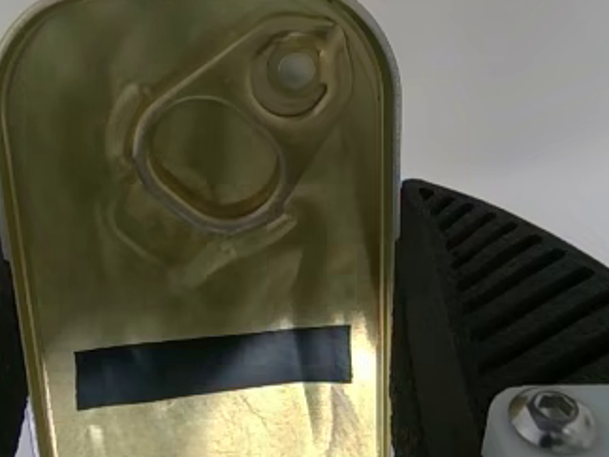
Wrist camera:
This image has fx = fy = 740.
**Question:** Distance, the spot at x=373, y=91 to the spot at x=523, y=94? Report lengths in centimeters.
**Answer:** It's about 14.0 centimeters.

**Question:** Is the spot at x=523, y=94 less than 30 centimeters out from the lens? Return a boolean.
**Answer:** true

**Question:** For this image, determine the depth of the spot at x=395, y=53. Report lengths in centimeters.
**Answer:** The depth is 22.7 centimeters.

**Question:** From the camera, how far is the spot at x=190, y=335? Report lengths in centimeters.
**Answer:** The depth is 10.6 centimeters.

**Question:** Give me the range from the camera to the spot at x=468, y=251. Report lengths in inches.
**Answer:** It's roughly 4.0 inches from the lens.

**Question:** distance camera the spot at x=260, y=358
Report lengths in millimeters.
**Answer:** 108 millimeters or so.

